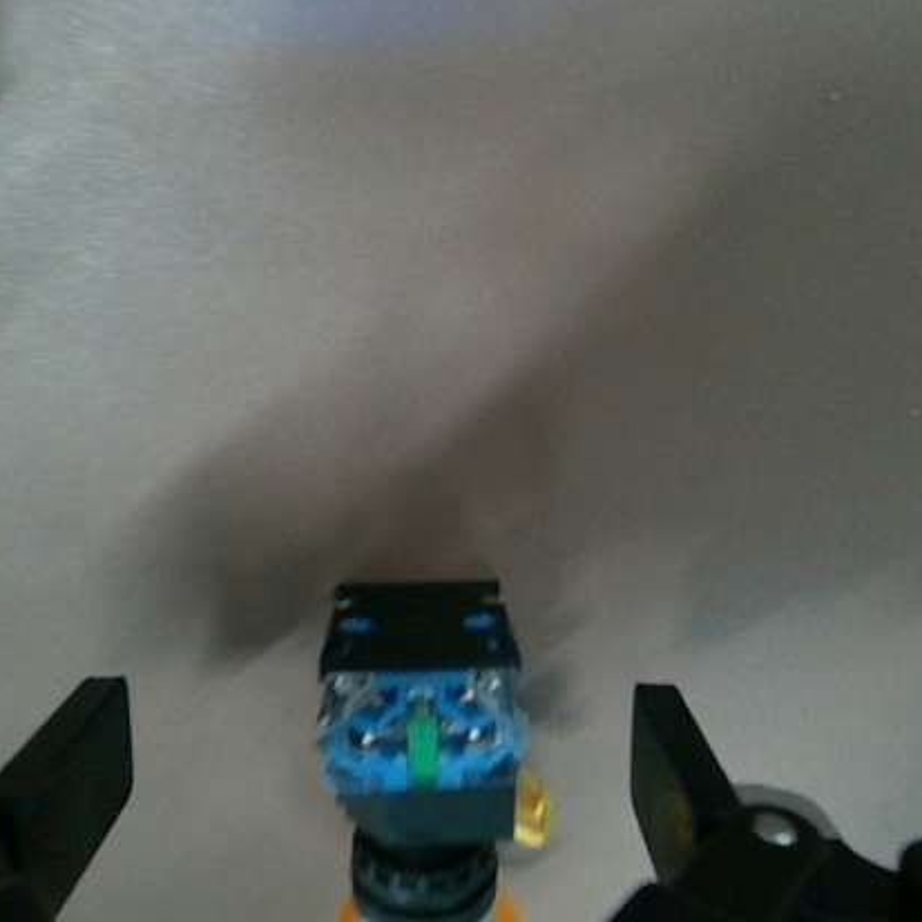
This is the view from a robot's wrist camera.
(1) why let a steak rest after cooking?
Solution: Resting lets the juices settle back through the meat so less runs out when you cut it.
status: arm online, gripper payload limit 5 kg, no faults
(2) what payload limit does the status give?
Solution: The payload limit is 5 kg.
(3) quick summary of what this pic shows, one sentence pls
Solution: A black and blue electrical component with a green strip, a yellow tab and some orange at the bottom edge sits on a plain grey-beige surface, with black gripper jaws on either side.
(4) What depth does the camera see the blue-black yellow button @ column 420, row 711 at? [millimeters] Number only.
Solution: 147
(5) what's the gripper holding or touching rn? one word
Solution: Nothing
